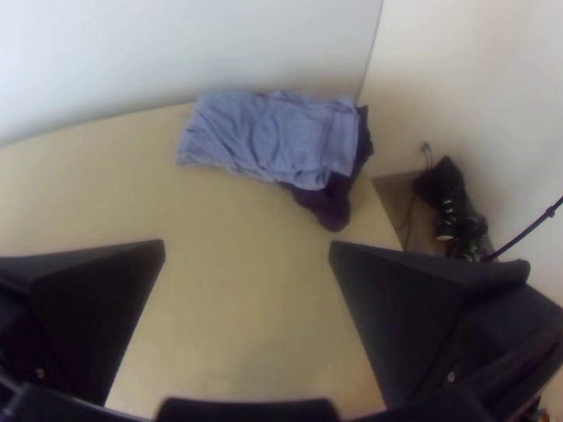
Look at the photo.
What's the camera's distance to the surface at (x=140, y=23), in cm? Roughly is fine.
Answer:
about 47 cm
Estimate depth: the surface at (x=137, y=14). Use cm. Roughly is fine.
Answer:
about 44 cm
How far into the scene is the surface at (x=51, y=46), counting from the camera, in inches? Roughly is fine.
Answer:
about 16 in
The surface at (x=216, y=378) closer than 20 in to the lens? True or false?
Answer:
true
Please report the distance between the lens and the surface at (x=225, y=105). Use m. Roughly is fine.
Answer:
about 0.44 m
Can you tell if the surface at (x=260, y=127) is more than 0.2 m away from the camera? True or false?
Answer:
true
